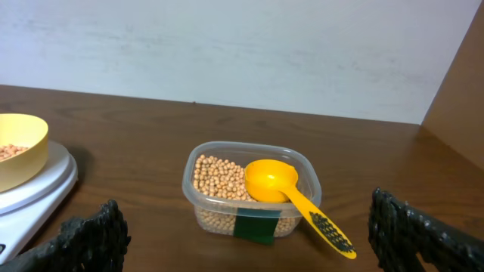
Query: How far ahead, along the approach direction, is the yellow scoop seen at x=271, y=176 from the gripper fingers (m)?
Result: 0.185 meters
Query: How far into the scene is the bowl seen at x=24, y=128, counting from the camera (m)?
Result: 0.317 meters
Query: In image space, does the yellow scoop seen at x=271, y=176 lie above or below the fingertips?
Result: above
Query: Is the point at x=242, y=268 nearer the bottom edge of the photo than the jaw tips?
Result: yes
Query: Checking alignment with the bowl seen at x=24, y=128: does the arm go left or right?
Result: left
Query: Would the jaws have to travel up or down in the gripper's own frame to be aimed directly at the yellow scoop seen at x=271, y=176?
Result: down
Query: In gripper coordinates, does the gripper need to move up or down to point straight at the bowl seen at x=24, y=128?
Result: down
